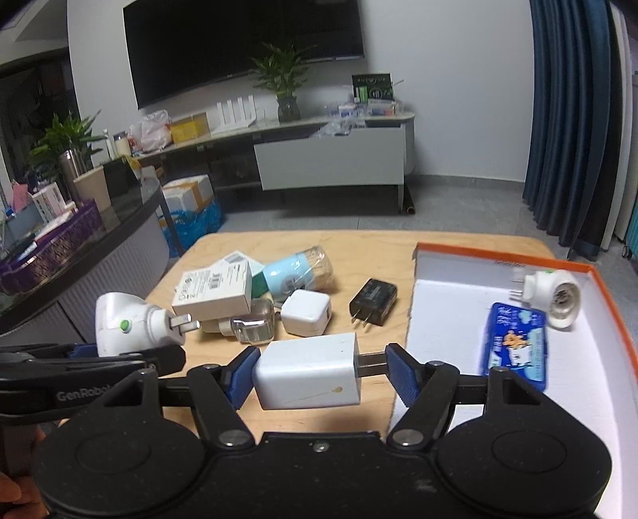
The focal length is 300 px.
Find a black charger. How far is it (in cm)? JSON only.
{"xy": [373, 306], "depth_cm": 28.7}
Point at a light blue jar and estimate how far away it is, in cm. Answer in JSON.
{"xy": [297, 272], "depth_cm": 31.6}
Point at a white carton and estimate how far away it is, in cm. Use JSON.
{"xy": [217, 290], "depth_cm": 27.5}
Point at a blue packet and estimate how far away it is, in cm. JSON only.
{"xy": [514, 343], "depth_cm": 20.6}
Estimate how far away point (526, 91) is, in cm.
106.0
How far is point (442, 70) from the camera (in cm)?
114.1
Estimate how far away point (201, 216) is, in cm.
127.1
